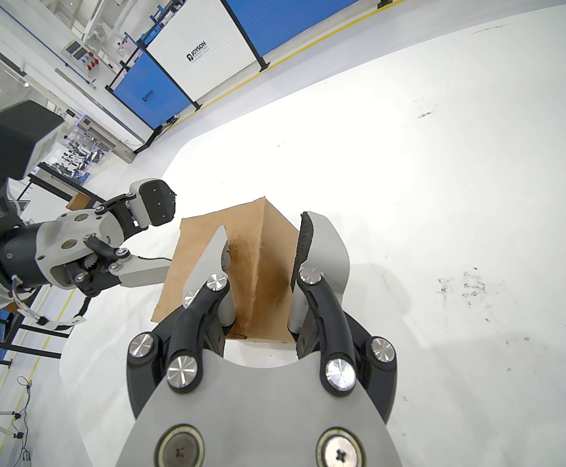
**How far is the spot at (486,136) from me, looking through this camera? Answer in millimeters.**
153 millimetres or so.

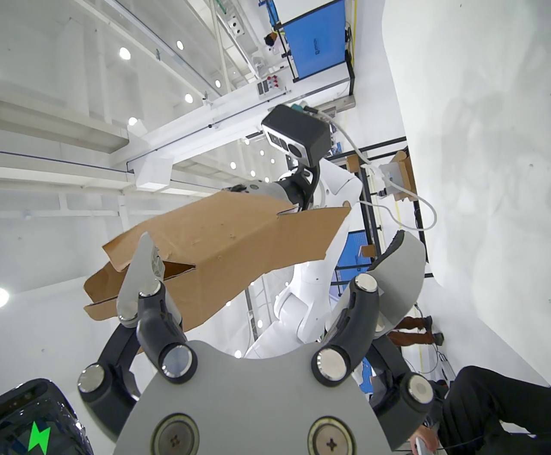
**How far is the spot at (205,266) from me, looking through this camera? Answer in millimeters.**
147 millimetres or so.

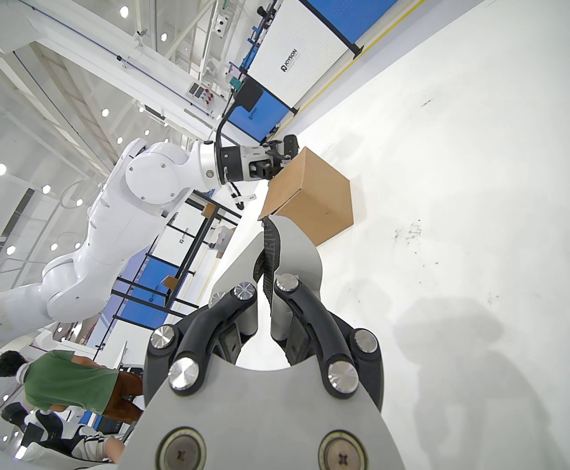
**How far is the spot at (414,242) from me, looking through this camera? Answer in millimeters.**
171 millimetres or so.

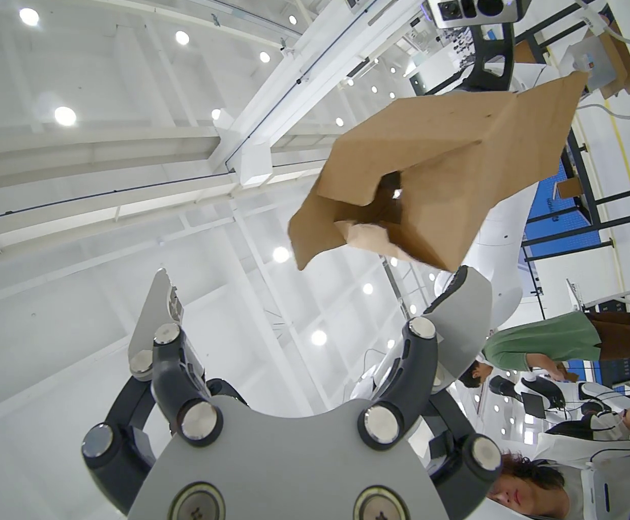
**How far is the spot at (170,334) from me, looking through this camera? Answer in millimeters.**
82 millimetres or so.

